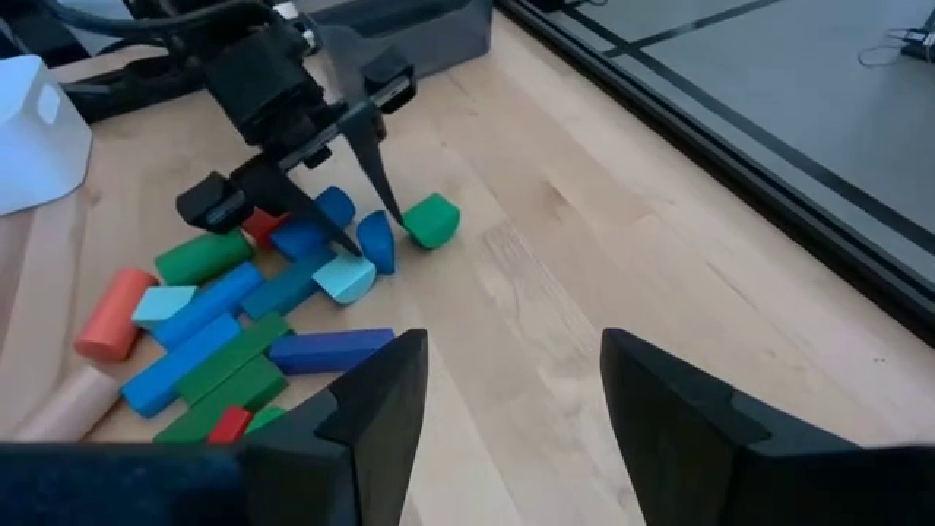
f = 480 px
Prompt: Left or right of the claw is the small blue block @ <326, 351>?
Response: left

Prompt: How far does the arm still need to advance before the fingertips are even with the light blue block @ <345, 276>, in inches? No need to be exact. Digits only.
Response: 8

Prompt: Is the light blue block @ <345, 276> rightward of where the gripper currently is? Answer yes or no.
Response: No.

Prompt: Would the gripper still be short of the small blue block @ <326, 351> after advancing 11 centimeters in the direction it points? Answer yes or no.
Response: Yes.

